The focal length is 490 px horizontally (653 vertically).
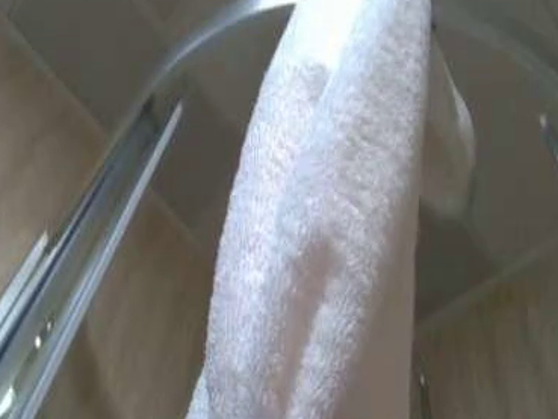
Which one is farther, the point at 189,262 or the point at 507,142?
the point at 189,262

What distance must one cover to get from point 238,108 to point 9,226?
0.546 m

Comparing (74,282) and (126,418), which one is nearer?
(74,282)

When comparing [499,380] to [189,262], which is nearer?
[499,380]

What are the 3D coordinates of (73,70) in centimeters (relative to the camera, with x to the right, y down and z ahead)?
(-53.8, -27.2, 126.1)

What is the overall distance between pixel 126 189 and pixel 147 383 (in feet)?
1.810

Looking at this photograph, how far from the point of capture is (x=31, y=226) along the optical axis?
1030mm

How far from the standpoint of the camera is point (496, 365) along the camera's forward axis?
43.09 inches

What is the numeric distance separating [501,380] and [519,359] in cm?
4.9

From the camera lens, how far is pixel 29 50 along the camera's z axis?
1249 millimetres

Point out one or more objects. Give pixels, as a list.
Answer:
- white terry towel (324, 207)

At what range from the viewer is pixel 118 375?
1.020 m

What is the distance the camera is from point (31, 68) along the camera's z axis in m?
1.242

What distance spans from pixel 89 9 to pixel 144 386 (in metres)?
0.694

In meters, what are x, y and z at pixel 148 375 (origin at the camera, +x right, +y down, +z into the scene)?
(-0.299, 0.285, 1.080)

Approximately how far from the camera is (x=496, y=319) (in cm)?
116.8

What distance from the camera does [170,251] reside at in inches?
51.58

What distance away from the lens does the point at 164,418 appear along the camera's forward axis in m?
1.064
